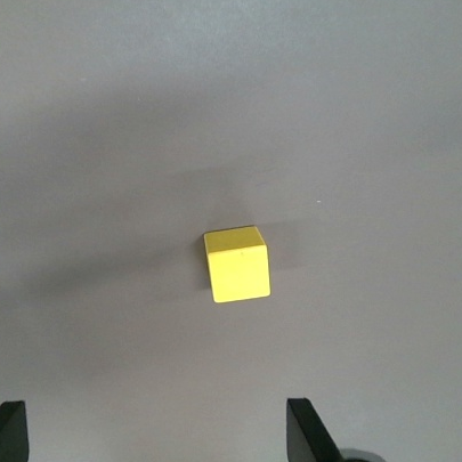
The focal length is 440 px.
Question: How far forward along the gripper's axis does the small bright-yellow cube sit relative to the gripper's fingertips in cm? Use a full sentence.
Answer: The axial distance from the jaws to the small bright-yellow cube is 21.1 cm.

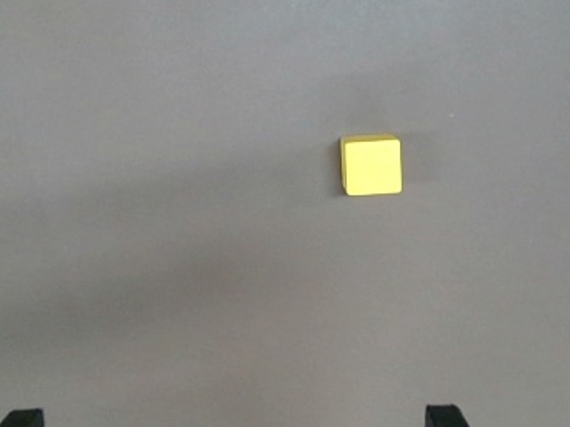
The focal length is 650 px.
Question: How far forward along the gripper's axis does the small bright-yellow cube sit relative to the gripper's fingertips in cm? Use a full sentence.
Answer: The axial distance from the jaws to the small bright-yellow cube is 42.8 cm.

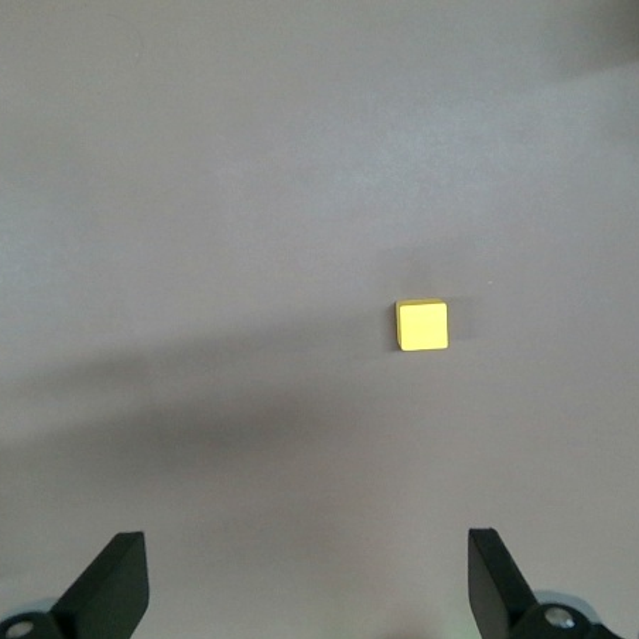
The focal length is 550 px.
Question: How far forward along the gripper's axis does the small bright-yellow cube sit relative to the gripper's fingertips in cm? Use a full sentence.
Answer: The axial distance from the jaws to the small bright-yellow cube is 42.7 cm.

